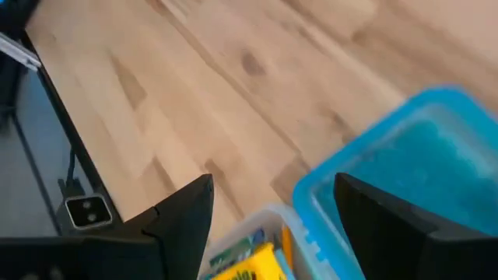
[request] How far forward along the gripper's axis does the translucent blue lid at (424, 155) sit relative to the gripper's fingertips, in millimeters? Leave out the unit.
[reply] 73
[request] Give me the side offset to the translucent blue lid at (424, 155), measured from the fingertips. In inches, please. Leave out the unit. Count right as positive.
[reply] +4.5
